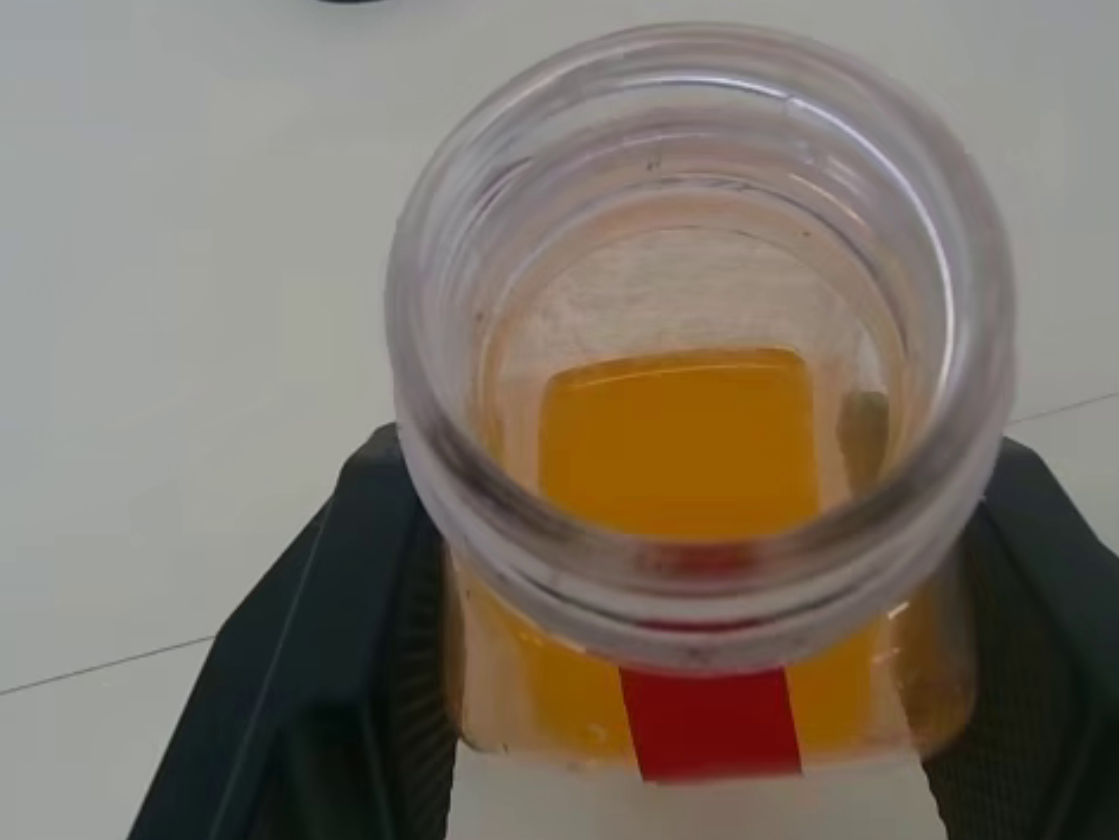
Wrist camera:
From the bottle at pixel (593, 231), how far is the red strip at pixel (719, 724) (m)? Just about 0.042 m.
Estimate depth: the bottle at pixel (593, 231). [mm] The camera is 85 mm from the bottle at pixel (593, 231).
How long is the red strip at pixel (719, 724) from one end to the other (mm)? I'd guess 12 mm.
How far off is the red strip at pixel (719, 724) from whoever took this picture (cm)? Its depth is about 6.6 cm.
